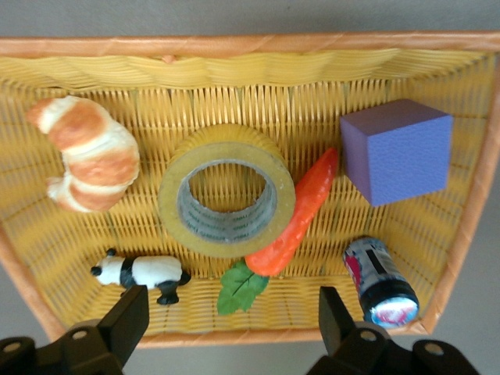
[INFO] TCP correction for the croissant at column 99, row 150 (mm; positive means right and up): (-103, 87)
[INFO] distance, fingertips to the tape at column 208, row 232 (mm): 116
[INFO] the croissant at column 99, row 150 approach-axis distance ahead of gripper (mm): 66
